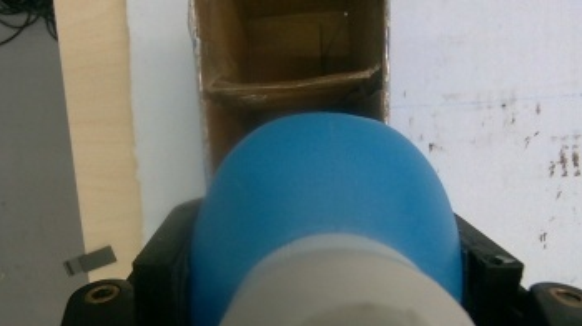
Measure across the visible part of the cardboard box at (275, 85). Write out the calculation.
Real size ~ 10.3 cm
Edges: (198, 85), (386, 85)
Size in the image = 386 - 198 = 188 px
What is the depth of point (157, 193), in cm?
39.3
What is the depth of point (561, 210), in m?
0.352
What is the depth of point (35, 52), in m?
1.046
